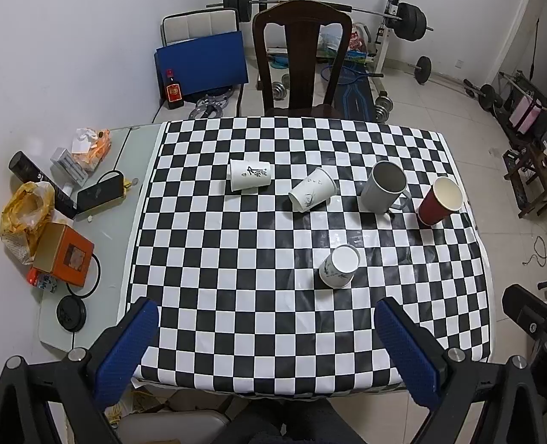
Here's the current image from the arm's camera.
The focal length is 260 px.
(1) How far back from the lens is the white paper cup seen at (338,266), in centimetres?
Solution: 43.7
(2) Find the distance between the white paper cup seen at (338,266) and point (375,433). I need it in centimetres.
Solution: 110.8
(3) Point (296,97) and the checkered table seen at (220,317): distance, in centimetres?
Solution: 102.2
